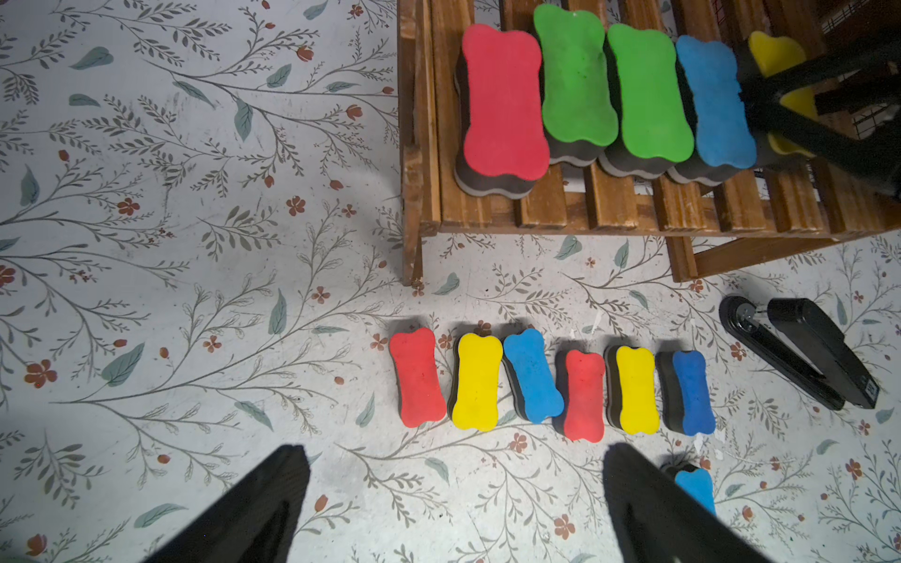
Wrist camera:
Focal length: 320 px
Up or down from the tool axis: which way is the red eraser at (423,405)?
Down
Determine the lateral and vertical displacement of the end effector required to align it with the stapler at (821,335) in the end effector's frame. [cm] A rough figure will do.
33 cm to the right, 8 cm down
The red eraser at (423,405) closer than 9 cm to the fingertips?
No
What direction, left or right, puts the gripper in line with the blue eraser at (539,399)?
Right
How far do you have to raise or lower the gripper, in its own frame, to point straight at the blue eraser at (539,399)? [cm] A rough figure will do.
12 cm down
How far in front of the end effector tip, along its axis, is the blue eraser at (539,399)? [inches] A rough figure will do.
Approximately 5 in
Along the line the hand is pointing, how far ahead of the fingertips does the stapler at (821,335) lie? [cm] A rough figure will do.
Approximately 17 cm
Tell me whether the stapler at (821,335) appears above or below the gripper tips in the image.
Above
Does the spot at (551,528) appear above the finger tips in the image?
No
